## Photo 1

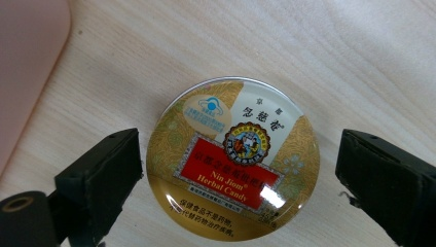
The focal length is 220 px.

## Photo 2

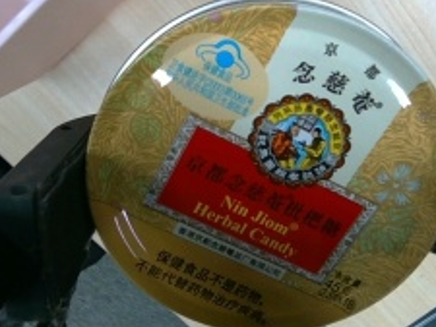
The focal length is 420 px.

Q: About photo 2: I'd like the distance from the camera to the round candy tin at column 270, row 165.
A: 7 cm
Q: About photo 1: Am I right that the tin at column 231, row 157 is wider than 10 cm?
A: no
